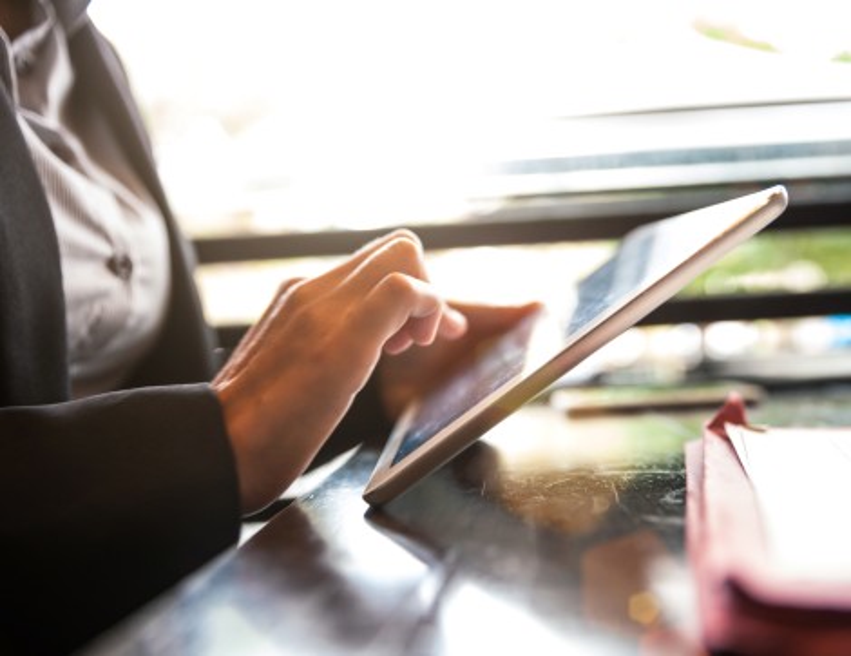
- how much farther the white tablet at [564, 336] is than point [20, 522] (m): 0.08
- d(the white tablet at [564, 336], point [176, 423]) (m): 0.18
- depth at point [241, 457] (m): 0.50
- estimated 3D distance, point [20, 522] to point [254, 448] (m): 0.10
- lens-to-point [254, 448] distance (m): 0.50
